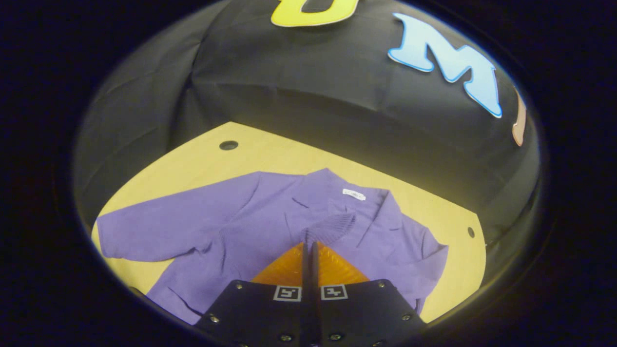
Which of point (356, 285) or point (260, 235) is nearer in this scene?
point (356, 285)

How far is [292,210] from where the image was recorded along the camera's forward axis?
0.843 ft

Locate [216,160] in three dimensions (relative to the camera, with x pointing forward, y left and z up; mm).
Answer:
(326, 219, 36)

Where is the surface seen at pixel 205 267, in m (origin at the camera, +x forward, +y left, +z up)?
(0.138, 0.138, -0.140)

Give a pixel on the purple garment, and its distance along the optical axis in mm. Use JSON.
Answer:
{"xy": [240, 216], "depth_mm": 221}

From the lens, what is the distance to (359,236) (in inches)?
9.39

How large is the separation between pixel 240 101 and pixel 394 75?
0.472 meters

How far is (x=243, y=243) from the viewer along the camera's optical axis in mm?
185

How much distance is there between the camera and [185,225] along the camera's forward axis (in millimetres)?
175

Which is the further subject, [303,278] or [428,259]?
[428,259]

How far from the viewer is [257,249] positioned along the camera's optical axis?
183 mm

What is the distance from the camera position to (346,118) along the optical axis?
370 mm

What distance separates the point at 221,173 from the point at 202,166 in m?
0.060

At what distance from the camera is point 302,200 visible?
0.917 feet

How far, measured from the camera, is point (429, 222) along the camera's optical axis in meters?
0.280

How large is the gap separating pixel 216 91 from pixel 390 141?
2.019ft

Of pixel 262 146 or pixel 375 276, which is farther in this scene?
pixel 262 146

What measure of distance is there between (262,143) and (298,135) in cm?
10.7
